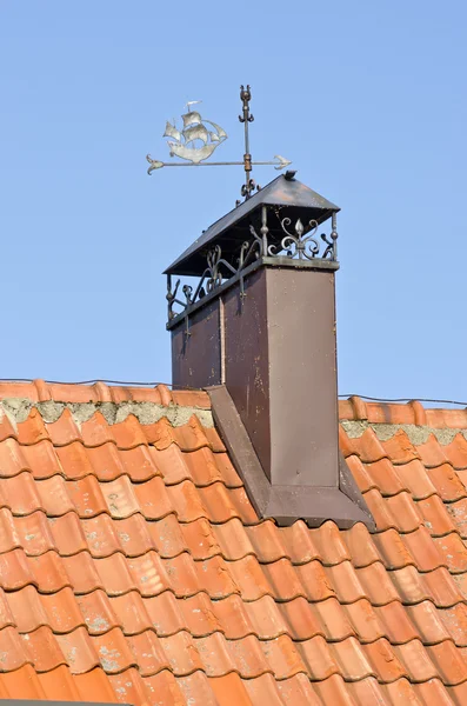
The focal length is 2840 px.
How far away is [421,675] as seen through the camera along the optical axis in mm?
14289

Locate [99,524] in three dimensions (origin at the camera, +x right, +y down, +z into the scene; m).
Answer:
(-0.69, 0.88, 14.63)

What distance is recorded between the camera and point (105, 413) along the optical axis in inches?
639

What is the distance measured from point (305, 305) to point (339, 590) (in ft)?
7.46

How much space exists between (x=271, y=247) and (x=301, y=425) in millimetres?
1173

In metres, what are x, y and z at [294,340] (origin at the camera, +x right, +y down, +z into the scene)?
(0.36, -0.07, 16.56)

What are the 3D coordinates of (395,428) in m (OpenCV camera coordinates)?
(1.02, 0.48, 17.81)

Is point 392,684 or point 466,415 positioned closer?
point 392,684

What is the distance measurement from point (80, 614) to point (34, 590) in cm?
25

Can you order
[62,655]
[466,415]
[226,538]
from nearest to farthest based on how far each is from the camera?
[62,655] < [226,538] < [466,415]

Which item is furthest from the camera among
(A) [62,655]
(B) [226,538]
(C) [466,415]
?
(C) [466,415]

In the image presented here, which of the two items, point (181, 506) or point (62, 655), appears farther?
point (181, 506)

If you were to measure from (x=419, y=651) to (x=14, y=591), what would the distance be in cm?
238

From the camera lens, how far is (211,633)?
13.9m

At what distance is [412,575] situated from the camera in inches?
608

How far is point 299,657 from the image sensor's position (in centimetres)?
1398

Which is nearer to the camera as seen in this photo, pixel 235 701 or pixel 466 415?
pixel 235 701

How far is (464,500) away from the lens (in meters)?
16.9

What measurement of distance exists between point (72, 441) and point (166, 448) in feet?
2.30

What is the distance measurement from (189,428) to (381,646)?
8.23ft

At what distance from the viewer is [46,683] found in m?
12.4

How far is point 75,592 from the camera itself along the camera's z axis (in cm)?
1365

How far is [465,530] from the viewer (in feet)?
54.0
